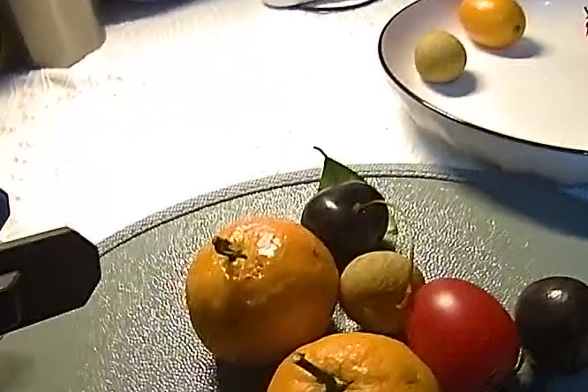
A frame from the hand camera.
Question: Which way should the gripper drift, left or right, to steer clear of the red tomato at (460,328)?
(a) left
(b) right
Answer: (a)

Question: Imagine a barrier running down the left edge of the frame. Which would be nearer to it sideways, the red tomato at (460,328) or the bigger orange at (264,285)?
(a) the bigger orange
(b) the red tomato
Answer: (a)

